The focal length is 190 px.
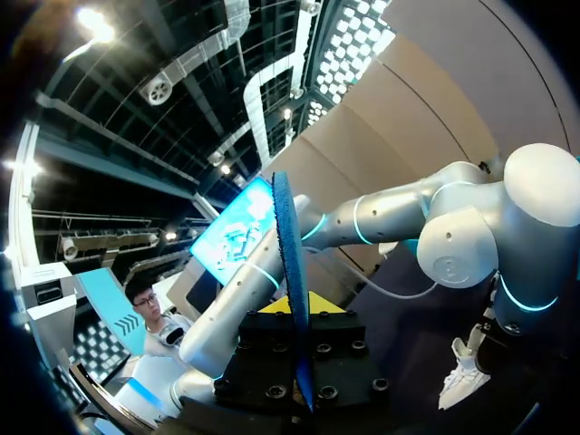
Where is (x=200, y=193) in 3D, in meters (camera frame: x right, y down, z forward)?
(-3.638, -1.050, 6.055)

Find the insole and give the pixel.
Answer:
[287,272]

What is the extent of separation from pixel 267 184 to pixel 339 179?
82.2 cm

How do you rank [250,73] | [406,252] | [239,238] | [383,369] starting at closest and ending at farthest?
[383,369] → [406,252] → [239,238] → [250,73]

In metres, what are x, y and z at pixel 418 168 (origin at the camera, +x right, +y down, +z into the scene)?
(1.568, -0.747, 2.186)

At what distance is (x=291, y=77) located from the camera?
4616mm

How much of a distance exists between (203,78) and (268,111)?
114.72 inches

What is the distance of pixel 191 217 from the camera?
244.61 inches

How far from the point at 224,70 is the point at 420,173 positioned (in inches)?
197.11

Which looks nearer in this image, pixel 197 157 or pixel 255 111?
pixel 255 111

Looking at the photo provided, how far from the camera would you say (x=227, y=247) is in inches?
68.62

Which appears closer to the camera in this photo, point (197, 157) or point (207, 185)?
point (197, 157)

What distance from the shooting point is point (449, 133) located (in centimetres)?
157.6

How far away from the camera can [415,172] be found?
225.3 cm

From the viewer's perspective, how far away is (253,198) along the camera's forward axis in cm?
181.8

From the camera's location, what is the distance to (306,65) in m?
4.606

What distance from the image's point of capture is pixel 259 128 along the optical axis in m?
5.647

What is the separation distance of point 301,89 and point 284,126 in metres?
1.594
